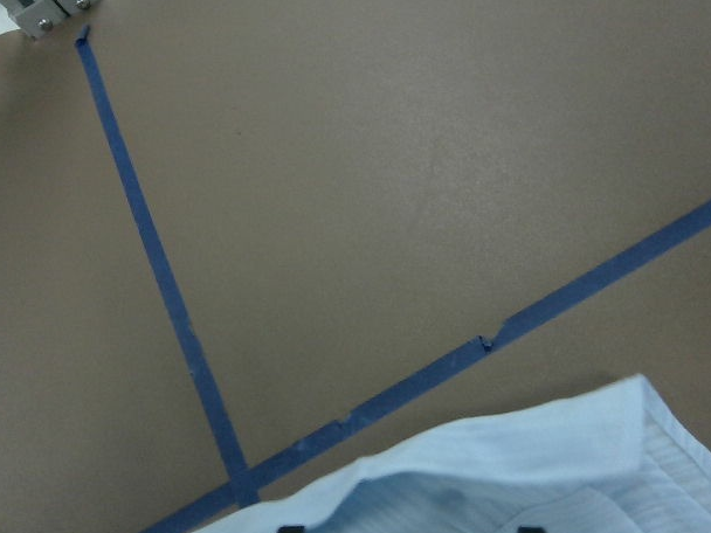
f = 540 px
- does the point at (70, 96) exceed 900 millimetres in distance from the camera
(A) No (B) Yes
- A
- Distance between the point at (625, 322) and the point at (567, 364) please
(A) 56 millimetres (B) 31 millimetres (C) 100 millimetres
- B
- please estimate depth for the point at (201, 96)
(A) 39 millimetres (B) 81 millimetres (C) 169 millimetres (D) 351 millimetres
- D
